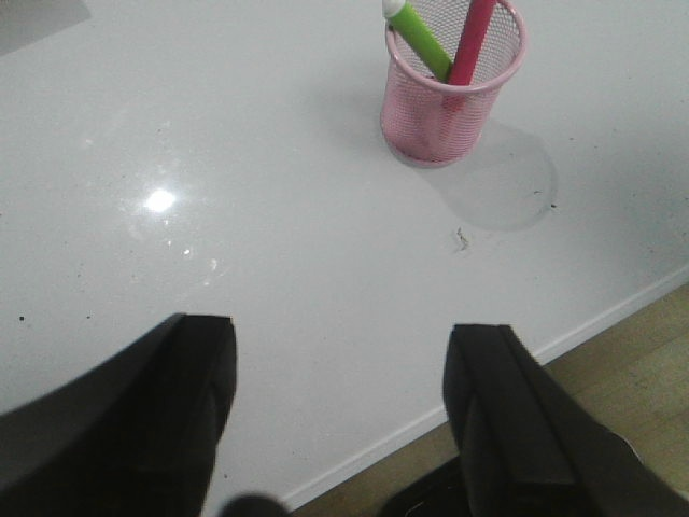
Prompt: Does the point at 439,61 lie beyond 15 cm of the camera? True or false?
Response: true

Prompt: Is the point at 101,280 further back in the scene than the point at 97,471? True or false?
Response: true

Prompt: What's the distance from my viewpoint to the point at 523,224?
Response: 39.8 cm

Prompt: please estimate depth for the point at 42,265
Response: 37.9 cm

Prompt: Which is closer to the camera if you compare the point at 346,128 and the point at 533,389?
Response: the point at 533,389

